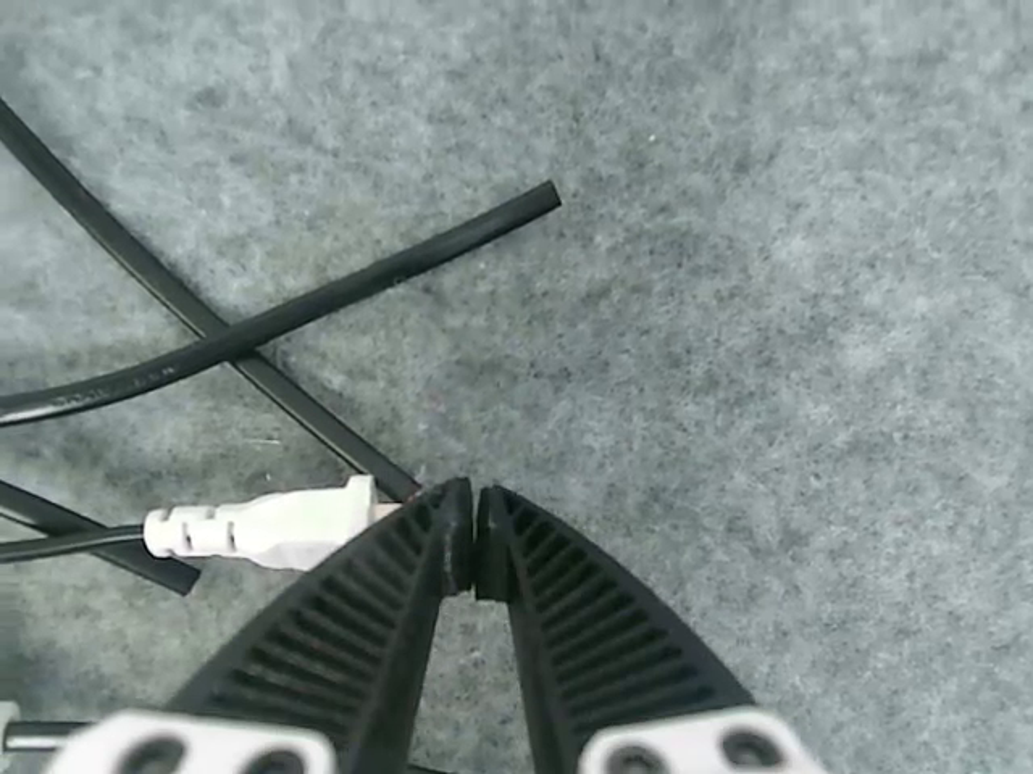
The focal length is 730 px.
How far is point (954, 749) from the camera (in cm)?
14.9
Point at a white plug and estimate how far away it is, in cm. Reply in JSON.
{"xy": [265, 529], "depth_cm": 12.3}
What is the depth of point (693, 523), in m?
0.146
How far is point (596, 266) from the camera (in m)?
0.145
